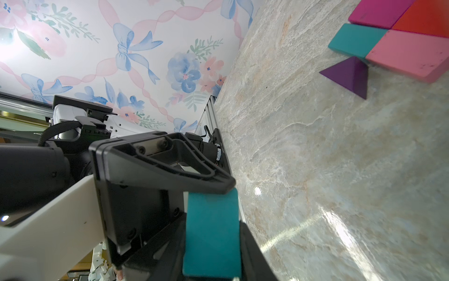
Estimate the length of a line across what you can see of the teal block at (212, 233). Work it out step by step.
Real span ~ 2.8 cm
Edge pixels: (185, 235), (239, 233)
Span in pixels = sqrt((239 - 185)**2 + (235 - 233)**2) = 54 px
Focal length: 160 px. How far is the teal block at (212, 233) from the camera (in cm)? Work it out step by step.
Depth = focal length * real span / span in pixels = 160 * 2.8 / 54 = 8.3 cm
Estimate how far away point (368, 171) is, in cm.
17.0
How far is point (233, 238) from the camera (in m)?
0.080
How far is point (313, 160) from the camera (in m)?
0.227
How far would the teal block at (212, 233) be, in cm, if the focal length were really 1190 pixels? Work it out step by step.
Depth = focal length * real span / span in pixels = 1190 * 2.8 / 54 = 61.7 cm
